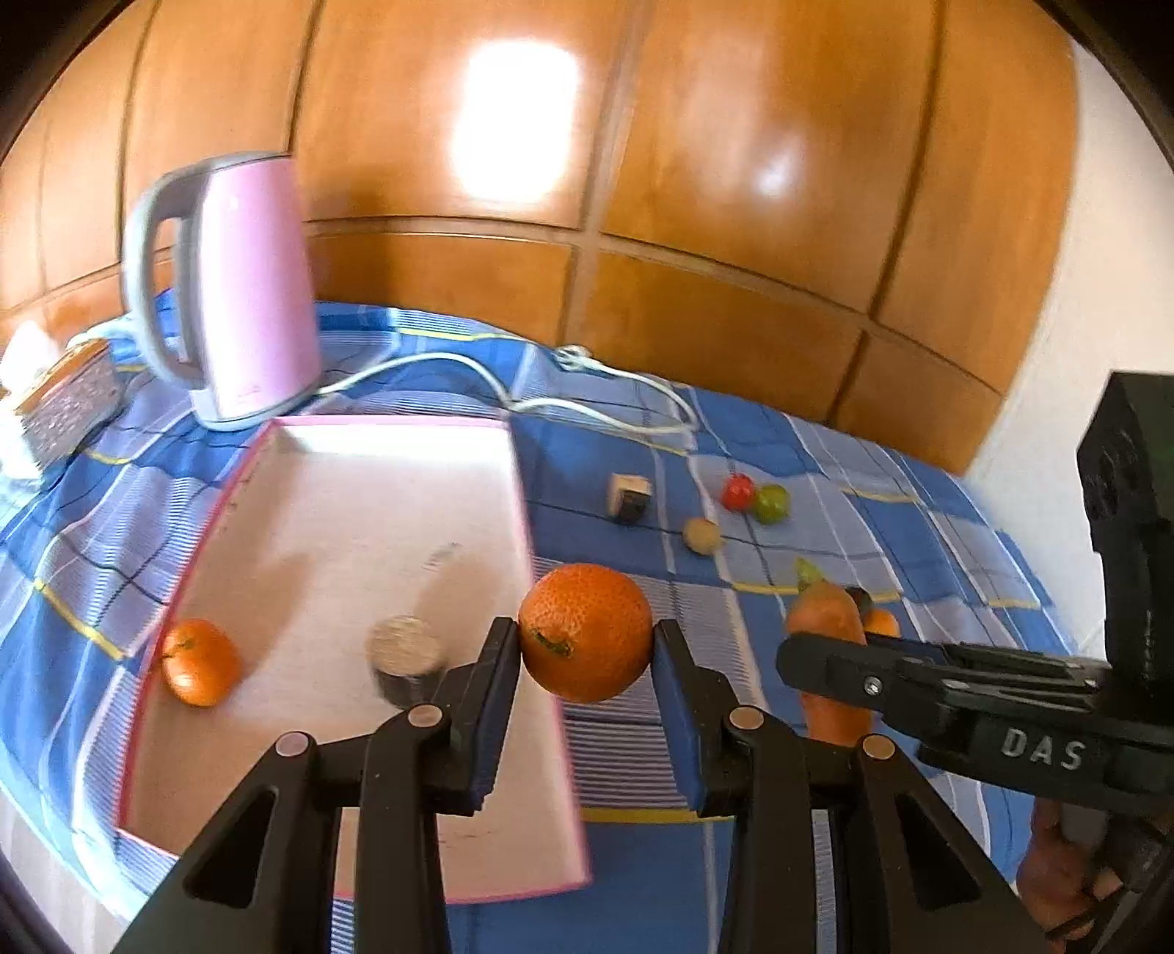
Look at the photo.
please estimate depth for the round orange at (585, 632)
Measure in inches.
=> Roughly 4.4 in
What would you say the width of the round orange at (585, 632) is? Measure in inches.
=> Roughly 1.4 in
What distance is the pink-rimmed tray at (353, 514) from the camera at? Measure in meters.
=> Roughly 0.262 m
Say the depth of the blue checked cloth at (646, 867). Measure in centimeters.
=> Roughly 14.3 cm
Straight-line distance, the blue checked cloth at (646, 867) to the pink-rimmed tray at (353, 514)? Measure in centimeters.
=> Roughly 25.6 cm
